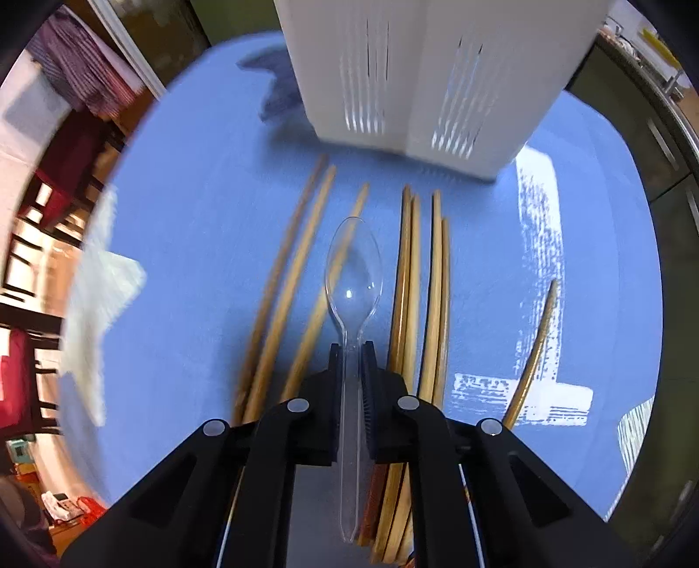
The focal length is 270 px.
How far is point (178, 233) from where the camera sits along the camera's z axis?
16.2 cm

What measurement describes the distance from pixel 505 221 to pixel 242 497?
0.187 m

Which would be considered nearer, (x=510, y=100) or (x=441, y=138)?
(x=510, y=100)

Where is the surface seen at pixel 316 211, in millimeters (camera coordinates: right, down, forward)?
(-18, -46, 157)

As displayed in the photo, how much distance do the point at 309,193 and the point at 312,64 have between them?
0.081m

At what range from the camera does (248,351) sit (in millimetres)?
142

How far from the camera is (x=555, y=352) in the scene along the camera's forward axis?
5.07 inches

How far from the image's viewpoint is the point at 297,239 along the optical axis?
0.154 meters

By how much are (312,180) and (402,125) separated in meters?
0.067

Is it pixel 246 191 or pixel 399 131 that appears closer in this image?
pixel 399 131

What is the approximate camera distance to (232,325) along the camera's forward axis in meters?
0.146

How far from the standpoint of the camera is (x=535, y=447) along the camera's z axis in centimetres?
11.7

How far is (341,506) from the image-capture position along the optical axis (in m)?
0.118

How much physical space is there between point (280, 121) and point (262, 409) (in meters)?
0.202

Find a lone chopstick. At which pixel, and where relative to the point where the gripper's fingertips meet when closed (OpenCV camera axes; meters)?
[535, 349], offset (0.113, 0.001, 0.002)

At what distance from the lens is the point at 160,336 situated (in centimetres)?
14.7

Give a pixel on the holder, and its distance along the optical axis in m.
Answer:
(419,74), 0.087 m

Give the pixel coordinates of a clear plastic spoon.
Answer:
(354,275)

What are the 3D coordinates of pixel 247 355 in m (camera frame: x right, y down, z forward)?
(-0.056, 0.038, 0.141)

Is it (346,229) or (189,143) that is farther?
(189,143)
